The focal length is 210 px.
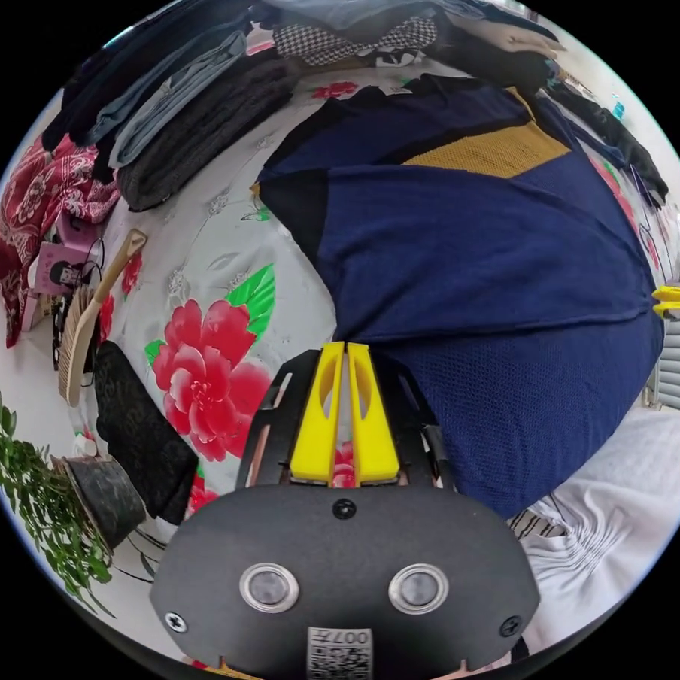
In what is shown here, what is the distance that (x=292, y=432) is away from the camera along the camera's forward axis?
0.232ft

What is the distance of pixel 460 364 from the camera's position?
0.500ft

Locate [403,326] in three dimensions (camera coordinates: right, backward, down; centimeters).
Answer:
(4.6, -15.0, -1.0)

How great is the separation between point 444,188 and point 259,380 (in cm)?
24.8

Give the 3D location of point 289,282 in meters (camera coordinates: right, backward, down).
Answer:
(-0.044, -0.181, -0.051)

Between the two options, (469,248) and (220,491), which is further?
(220,491)

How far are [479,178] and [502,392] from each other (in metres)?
0.206

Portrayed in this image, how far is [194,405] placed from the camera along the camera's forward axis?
7.89 inches

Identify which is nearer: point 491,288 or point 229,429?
point 491,288

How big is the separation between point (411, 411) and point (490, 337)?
0.123 m

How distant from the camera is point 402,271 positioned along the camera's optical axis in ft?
0.514

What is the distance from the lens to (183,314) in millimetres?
204

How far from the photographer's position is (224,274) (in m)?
0.194

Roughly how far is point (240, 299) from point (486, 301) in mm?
218

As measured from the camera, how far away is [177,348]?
0.205 metres

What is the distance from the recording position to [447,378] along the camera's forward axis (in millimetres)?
155

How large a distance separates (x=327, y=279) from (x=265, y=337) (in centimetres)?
7.5

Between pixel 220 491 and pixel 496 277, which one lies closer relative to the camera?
pixel 496 277

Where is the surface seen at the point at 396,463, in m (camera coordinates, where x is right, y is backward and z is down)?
(0.018, -0.061, 0.041)

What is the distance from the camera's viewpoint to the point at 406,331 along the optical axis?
0.492 feet

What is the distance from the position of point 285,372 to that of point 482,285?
160 mm
